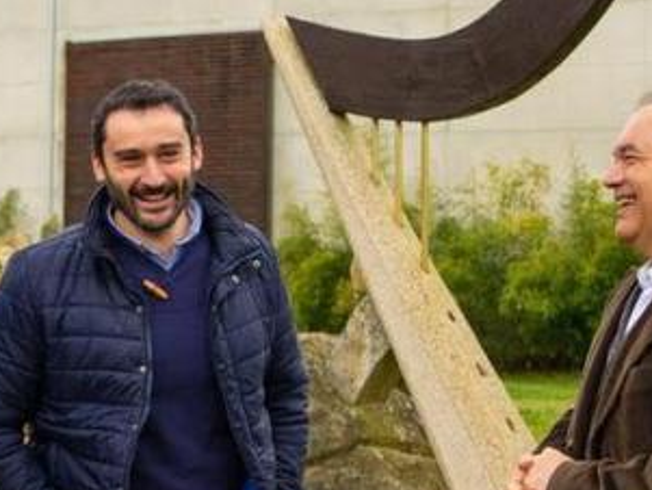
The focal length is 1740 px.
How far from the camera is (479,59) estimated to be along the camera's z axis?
16.2 feet

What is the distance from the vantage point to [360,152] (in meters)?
5.57

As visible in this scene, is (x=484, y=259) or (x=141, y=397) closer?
(x=141, y=397)

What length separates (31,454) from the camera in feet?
11.5

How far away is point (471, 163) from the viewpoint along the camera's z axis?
71.1 feet

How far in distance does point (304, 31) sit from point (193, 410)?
2407 mm

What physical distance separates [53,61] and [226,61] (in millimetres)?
2840

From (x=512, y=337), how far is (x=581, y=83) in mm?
3097

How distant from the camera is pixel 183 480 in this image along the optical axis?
11.5ft

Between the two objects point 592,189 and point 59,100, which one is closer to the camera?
point 592,189

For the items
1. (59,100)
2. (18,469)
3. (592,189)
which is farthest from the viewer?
(59,100)

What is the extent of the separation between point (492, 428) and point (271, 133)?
58.1ft

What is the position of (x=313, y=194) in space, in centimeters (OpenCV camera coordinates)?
(-17, -66, 2253)

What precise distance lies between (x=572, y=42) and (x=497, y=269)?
1615 cm

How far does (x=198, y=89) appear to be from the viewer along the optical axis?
23.0 meters

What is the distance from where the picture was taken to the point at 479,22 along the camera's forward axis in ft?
16.0

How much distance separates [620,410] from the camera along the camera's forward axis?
287 centimetres

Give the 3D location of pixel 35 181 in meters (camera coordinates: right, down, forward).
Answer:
(-4.11, -0.90, 24.43)

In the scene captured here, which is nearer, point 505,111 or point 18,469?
point 18,469

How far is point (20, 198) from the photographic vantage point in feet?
80.2

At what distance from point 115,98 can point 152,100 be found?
0.08m

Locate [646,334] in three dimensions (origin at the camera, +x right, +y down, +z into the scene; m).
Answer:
(0.52, 0.14, 2.85)

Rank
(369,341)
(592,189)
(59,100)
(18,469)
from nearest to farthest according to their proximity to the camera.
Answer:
(18,469) → (369,341) → (592,189) → (59,100)
